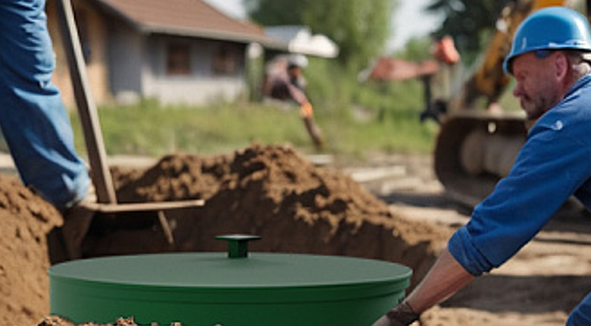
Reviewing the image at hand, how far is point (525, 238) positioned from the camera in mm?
2978

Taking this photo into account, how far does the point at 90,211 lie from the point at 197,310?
1.90m

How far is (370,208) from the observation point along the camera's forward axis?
19.0 feet

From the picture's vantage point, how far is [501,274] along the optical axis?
22.4 ft

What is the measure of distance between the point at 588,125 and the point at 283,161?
306 centimetres

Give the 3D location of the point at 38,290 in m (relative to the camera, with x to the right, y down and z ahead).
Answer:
(-1.13, 0.56, 4.45)

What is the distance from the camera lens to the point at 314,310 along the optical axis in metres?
3.06

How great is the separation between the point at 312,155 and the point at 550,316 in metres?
10.9

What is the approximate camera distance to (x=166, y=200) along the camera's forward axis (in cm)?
557

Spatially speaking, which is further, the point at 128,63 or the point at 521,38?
the point at 128,63

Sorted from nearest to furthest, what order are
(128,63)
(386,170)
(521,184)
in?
(521,184), (386,170), (128,63)

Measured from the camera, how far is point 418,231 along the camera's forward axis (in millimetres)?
5723

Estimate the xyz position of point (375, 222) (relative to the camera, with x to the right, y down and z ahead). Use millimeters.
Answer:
(436, 324, 5504)

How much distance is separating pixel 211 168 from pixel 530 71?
9.50 ft

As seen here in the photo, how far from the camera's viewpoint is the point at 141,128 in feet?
55.5

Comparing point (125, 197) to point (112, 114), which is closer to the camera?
point (125, 197)

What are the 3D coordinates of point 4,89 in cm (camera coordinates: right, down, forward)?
(-131, -33, 458)

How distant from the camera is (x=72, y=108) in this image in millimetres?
19634

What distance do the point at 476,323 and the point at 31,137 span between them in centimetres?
242

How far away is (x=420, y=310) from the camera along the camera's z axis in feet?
9.86

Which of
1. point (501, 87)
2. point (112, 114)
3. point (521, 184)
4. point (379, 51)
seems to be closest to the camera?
point (521, 184)

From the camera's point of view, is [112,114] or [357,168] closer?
[357,168]

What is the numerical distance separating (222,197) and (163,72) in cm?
2113
